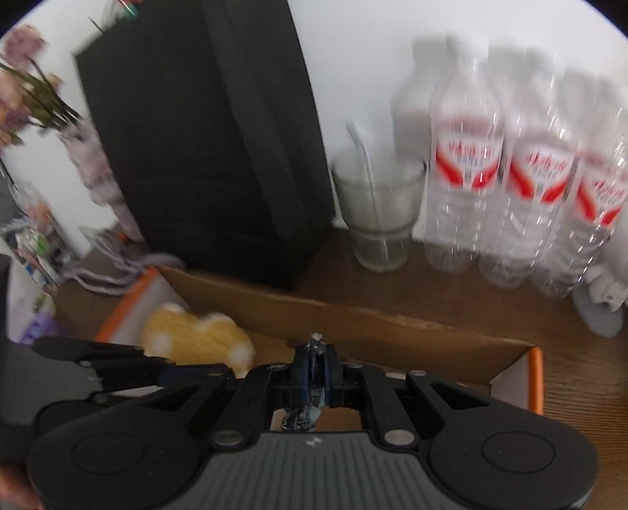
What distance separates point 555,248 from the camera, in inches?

Point 555,248 sits about 8.1 inches away.

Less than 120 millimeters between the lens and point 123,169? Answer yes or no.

no

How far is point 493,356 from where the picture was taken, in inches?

Estimated at 6.5 inches.

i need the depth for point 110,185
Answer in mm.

Somewhere near 338 millimeters.

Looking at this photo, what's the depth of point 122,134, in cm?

Maybe 24.1 centimeters.

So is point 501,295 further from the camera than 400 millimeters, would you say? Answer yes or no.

no

